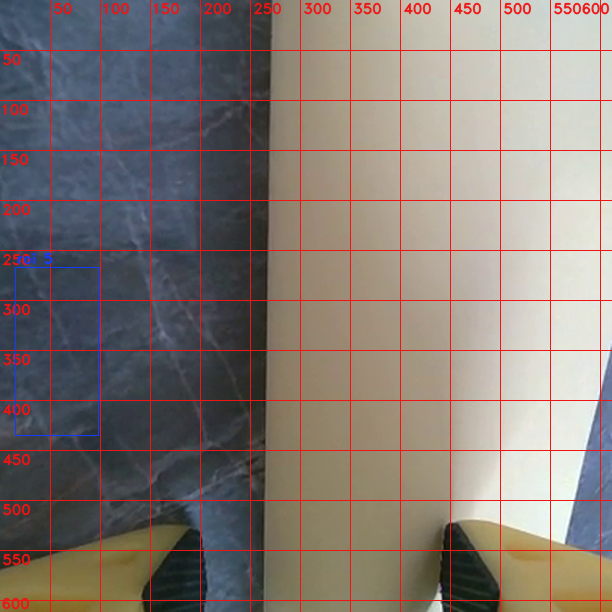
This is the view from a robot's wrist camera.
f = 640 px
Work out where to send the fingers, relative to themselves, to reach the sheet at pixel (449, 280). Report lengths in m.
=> right by 0.020; up by 0.033; forward by 0.022
